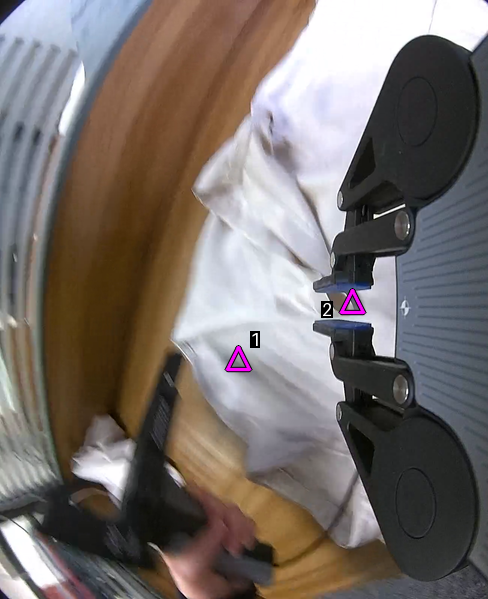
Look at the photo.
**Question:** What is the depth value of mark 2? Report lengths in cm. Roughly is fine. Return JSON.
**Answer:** {"answer_cm": 18}

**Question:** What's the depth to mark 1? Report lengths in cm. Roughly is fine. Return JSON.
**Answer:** {"answer_cm": 26}

